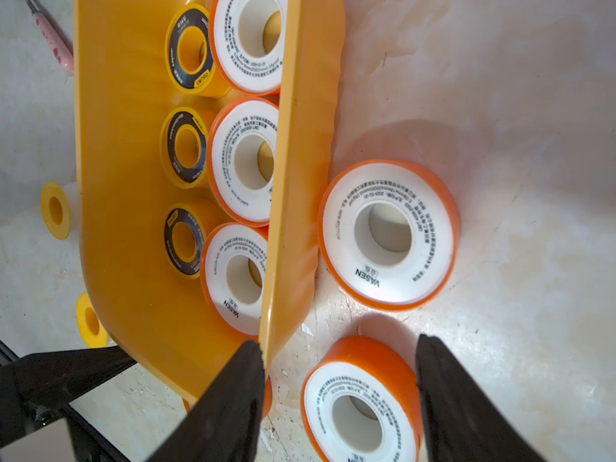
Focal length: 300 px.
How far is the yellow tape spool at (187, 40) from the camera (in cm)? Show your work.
Actual span: about 6.0 cm
Opposite edges: (179, 9), (203, 96)
Span in pixels = sqrt((203 - 179)^2 + (96 - 9)^2) = 90 px
Depth = focal length * actual span / span in pixels = 300 * 6.0 / 90 = 20.0 cm
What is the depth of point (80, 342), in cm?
37.6
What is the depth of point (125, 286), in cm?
22.3
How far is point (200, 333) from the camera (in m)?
0.206
